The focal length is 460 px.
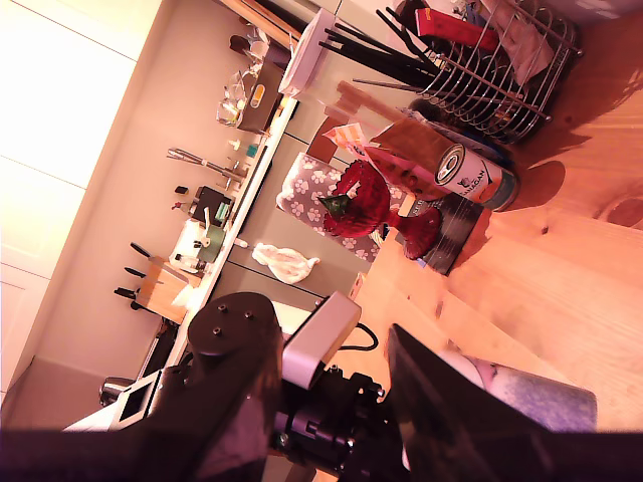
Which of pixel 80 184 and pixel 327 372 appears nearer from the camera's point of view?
pixel 327 372

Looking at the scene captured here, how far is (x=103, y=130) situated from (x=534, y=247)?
2005 millimetres

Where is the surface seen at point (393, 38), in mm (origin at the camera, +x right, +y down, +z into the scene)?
(83, -255, 580)

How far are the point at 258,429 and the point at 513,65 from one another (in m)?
0.554

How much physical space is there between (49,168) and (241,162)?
2.744 feet

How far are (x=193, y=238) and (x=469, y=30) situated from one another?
1.852 m

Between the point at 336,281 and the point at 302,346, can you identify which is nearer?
the point at 302,346

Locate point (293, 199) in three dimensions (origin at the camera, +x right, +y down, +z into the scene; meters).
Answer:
(-0.078, -0.095, 1.054)

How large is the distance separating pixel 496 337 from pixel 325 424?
266mm

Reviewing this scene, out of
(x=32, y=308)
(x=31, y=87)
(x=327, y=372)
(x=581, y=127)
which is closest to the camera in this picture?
(x=327, y=372)

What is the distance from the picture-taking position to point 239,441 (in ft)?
0.296

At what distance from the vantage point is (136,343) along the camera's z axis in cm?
239.6

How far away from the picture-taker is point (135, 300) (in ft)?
7.605

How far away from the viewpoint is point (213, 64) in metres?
2.215

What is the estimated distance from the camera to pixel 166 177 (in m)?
2.271

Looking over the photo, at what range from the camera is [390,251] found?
2.693 ft

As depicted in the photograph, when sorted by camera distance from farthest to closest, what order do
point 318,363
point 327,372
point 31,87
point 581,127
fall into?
point 31,87 → point 581,127 → point 327,372 → point 318,363

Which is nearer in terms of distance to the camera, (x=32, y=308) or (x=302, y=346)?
(x=302, y=346)

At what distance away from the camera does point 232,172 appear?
7.562 ft

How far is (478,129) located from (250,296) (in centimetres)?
40.9

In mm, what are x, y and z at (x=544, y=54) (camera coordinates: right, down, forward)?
(256, -220, 544)

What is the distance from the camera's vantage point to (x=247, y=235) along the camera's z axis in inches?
76.40

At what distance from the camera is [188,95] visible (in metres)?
2.216
